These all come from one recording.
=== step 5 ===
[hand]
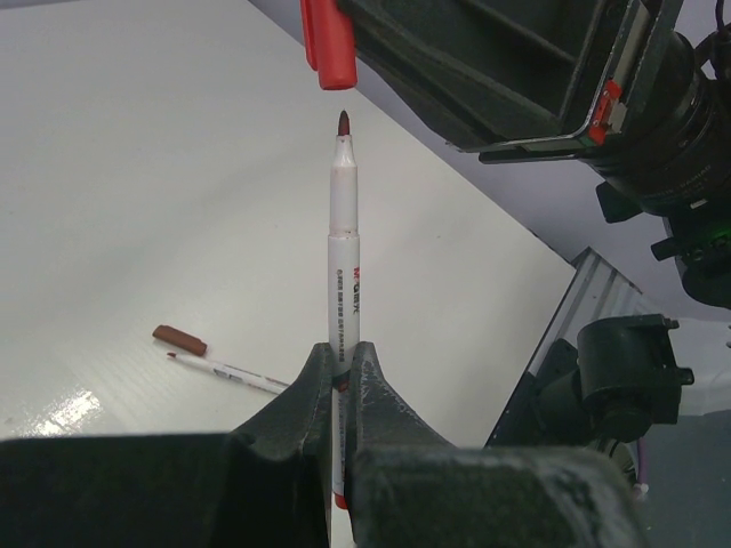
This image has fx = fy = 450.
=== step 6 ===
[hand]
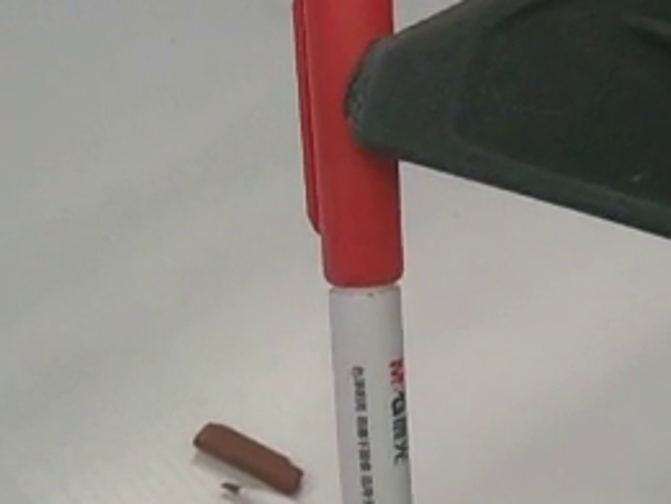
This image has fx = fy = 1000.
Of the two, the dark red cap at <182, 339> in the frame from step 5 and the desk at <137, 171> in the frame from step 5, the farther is the desk.
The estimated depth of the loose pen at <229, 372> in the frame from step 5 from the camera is 35.6 cm.
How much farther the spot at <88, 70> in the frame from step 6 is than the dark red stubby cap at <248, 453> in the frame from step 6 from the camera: 11.8 cm.
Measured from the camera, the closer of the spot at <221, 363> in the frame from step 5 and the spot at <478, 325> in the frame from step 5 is the spot at <221, 363> in the frame from step 5.
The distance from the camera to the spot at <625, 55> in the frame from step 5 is 13.9 cm.
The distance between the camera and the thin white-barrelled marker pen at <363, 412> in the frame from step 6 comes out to 13.4 cm.
